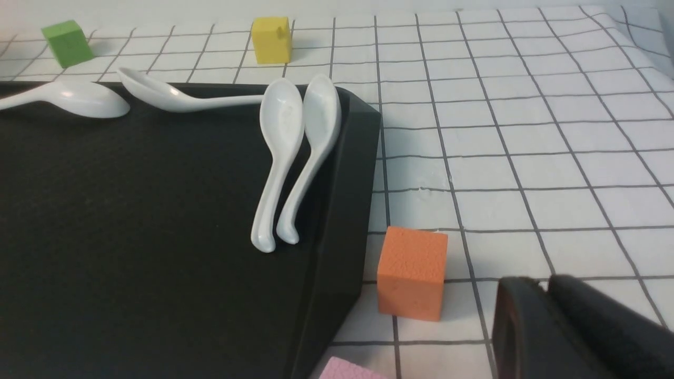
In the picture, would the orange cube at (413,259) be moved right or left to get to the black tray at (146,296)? left
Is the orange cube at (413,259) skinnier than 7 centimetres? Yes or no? yes
